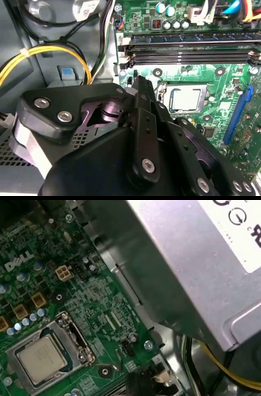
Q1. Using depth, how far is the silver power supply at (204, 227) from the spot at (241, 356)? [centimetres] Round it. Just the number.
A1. 19

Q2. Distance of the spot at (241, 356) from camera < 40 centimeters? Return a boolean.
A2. True

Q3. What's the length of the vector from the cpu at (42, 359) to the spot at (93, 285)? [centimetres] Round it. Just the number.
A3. 7

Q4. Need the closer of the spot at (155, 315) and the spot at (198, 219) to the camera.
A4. spot at (198, 219)

